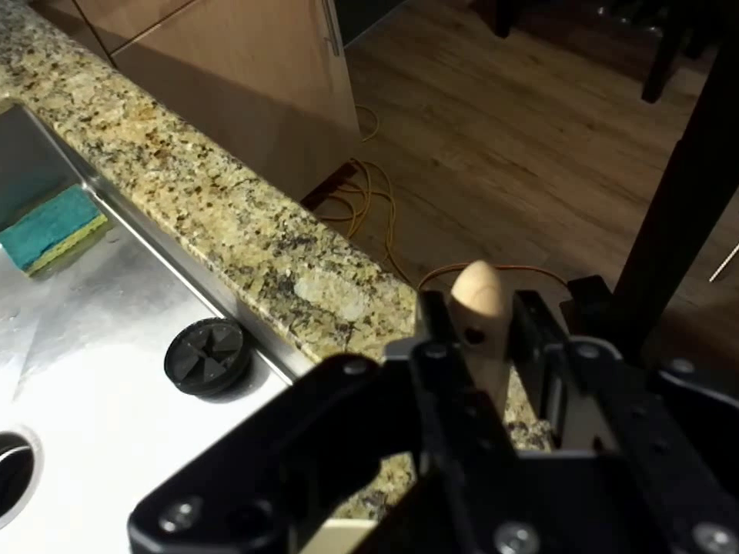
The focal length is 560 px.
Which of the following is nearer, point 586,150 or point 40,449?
point 40,449

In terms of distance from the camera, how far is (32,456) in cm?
57.8

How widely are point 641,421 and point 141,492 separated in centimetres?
54.8

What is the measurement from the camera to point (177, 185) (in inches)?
20.29

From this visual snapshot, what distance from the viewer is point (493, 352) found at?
164 millimetres

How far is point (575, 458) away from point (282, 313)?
1.143ft

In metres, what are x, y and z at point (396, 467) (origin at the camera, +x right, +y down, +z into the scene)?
(0.017, 0.121, 0.358)

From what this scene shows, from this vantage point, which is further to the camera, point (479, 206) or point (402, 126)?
point (402, 126)

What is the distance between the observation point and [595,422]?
10.1 centimetres

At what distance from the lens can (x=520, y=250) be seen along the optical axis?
1430mm

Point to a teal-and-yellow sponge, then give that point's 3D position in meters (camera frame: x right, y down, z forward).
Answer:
(50, 231), at (-0.387, -0.056, 0.694)

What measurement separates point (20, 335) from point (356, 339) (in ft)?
1.50

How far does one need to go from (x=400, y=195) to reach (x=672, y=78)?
89.3 centimetres

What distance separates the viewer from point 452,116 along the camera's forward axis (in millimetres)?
1706

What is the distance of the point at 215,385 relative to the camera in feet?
1.82

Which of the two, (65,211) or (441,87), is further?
(441,87)

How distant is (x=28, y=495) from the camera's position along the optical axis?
55.7 cm

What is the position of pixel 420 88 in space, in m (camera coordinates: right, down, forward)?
(0.163, -0.600, 1.790)

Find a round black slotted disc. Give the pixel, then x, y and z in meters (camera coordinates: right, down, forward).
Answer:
[206,358], at (-0.163, 0.082, 0.571)
